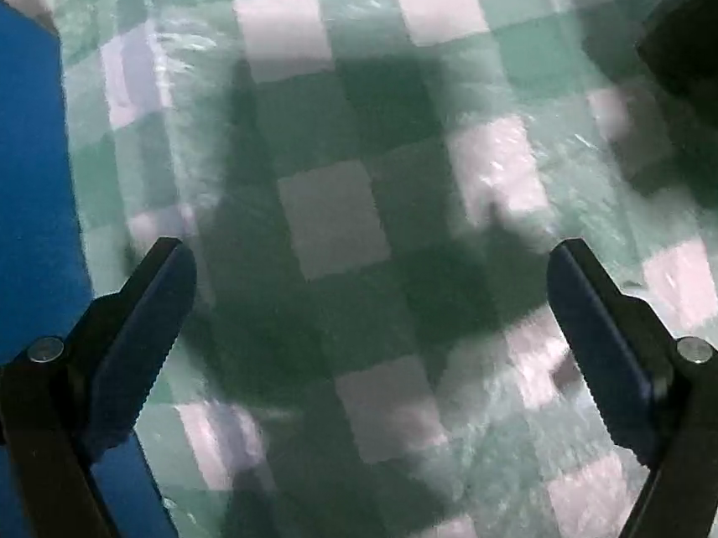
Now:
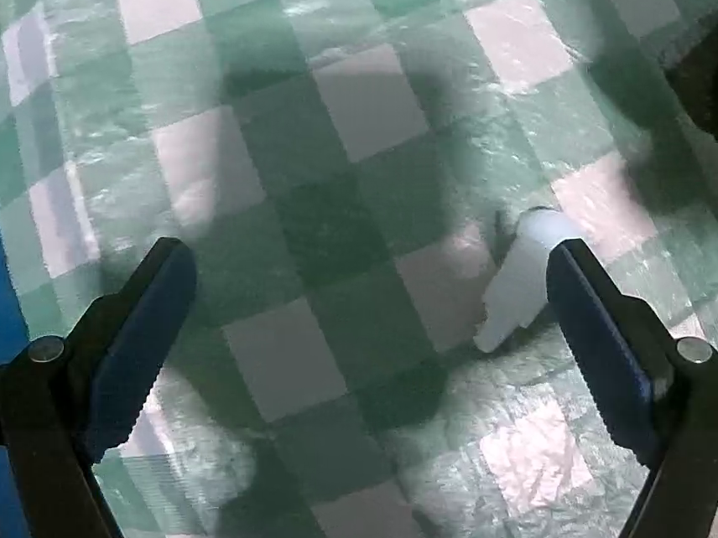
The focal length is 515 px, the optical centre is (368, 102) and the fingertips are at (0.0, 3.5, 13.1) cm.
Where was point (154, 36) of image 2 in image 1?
[282, 78]
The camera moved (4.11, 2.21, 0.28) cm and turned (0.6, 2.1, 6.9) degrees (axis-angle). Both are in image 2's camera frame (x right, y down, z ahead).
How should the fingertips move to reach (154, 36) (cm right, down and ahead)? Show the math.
Same point in image 1: (282, 78)
Lens distortion: too large to triangulate
Estimated depth ≈ 17.8 cm
Right of the camera ≈ -7.9 cm
Down from the camera ≈ -2.5 cm
From the fingertips = (right, down, depth) − fingertips = (-7.9, -2.5, 17.8) − (0.0, 3.5, 13.1) = (-7.9, -6.0, 4.7) cm
If I closed now, would that point be between the fingertips? no
